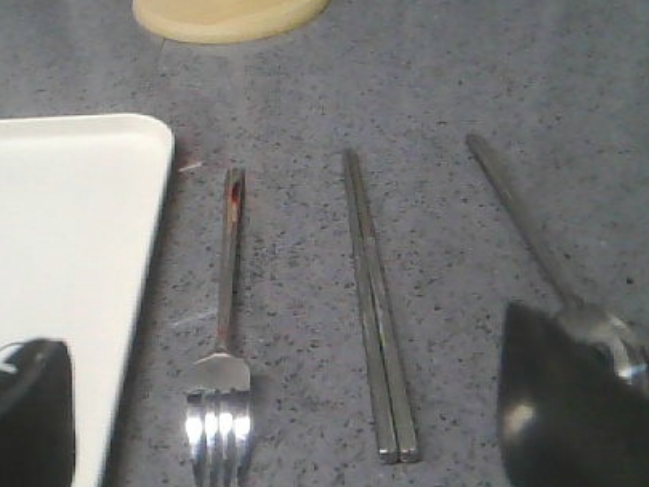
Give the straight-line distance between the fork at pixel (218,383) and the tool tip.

~0.191 m

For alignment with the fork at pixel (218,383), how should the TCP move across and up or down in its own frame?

left 0.026 m, down 0.109 m

